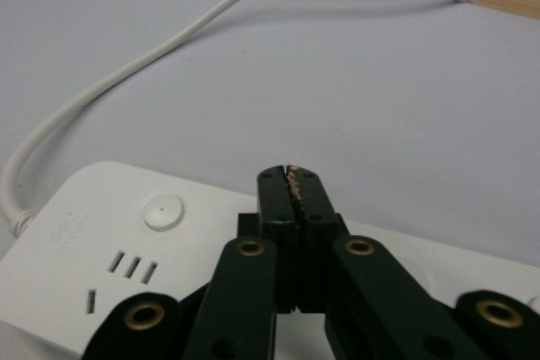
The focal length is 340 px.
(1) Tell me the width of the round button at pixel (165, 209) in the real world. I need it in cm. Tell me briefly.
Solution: It's about 1.4 centimetres across.
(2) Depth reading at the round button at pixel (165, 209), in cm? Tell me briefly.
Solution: I'd say 12.4 centimetres.
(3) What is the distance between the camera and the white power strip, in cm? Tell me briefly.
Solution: Looks like 11.9 centimetres.
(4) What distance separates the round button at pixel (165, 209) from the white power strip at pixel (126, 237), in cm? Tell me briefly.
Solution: Close to 1.6 centimetres.
